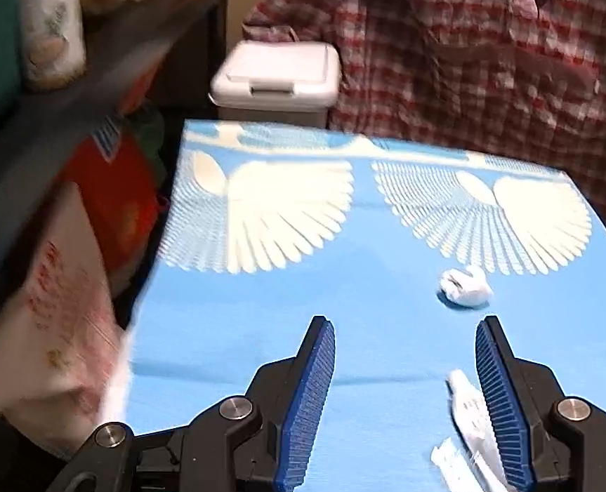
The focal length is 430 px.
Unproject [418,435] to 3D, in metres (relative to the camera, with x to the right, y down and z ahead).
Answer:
(0.072, 0.129, 0.264)

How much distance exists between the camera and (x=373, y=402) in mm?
284

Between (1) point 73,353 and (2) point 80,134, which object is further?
(1) point 73,353

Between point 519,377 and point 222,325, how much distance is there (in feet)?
0.87

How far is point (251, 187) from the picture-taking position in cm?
43.6

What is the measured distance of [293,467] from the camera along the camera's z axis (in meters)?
0.08

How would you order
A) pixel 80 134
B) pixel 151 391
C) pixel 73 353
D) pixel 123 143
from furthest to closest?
pixel 123 143 > pixel 73 353 > pixel 80 134 > pixel 151 391

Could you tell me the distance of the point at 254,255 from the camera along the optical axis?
1.258 ft

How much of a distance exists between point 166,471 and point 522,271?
0.39m

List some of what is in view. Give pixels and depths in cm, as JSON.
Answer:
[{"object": "white sachet", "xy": [467, 404], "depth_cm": 27.3}]

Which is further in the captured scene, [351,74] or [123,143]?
[351,74]

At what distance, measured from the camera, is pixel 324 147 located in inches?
18.56

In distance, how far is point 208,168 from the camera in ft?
1.45

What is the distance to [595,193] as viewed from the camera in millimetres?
662

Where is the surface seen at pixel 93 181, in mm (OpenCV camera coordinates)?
(-257, -71, 475)

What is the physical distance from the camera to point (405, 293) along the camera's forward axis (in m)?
0.36

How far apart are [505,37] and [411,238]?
0.46 meters

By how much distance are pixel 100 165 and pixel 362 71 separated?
0.50m
